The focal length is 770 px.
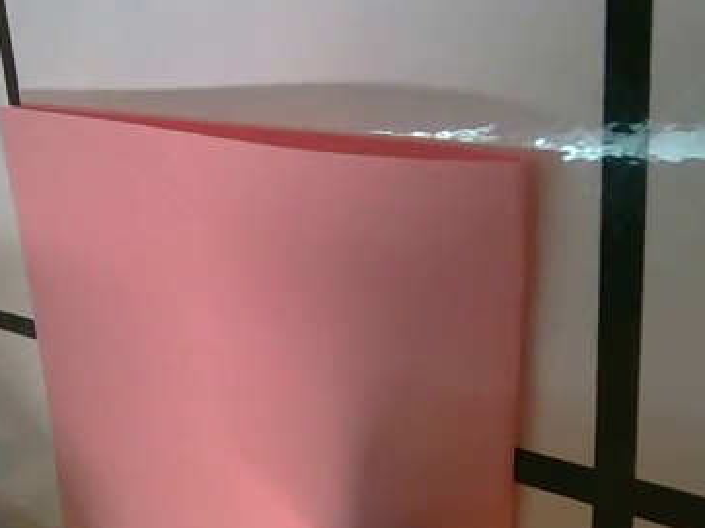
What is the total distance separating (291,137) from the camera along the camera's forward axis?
0.09 meters

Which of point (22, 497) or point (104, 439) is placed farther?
point (22, 497)

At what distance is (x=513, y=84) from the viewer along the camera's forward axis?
0.233ft

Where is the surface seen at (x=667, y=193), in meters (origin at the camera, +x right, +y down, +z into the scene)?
(0.026, -0.006, 0.065)

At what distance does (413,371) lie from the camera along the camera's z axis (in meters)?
0.09

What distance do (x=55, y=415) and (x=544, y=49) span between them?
112 millimetres

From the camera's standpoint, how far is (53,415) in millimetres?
141

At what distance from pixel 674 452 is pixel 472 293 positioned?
0.078 ft

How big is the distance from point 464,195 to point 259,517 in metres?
0.06

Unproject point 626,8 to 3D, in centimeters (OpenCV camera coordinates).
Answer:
(2.2, -2.1, 6.4)

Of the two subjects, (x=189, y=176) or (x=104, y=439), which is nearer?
(x=189, y=176)

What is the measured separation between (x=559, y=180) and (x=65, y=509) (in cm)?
12.1

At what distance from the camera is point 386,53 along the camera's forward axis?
0.08 m

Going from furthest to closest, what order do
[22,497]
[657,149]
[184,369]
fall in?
[22,497]
[184,369]
[657,149]

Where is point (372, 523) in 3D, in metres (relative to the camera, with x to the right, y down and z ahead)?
(0.003, 0.032, 0.094)

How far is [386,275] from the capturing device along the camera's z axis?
0.278 ft

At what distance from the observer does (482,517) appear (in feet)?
0.27

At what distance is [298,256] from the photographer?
0.302 feet

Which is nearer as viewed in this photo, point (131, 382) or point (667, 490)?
point (667, 490)

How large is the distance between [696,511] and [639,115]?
3.5 cm

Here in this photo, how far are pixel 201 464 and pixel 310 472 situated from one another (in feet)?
0.08

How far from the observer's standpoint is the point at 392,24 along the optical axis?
0.08 meters

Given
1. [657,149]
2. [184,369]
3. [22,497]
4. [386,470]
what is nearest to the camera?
[657,149]
